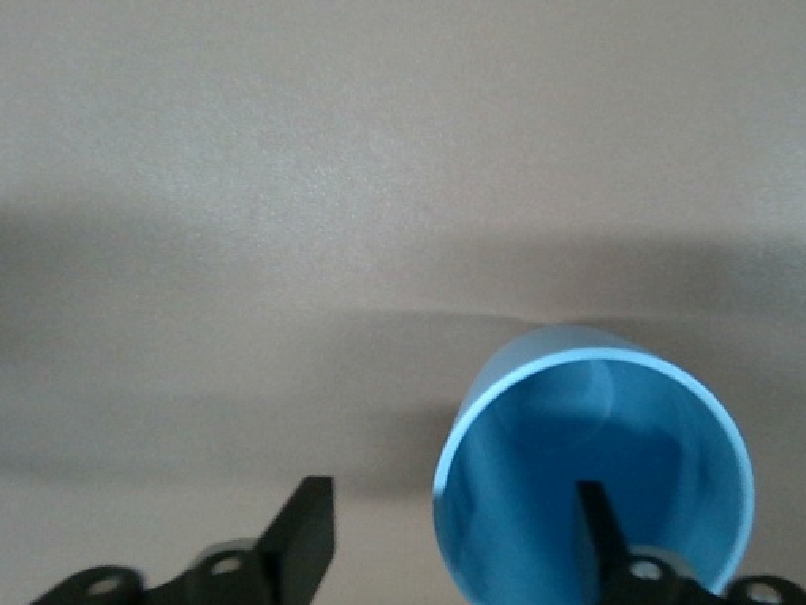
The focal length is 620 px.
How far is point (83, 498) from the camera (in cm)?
26.0
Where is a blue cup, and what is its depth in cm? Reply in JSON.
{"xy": [572, 403], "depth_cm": 25.3}
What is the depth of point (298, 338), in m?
0.25
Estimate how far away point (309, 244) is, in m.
0.25
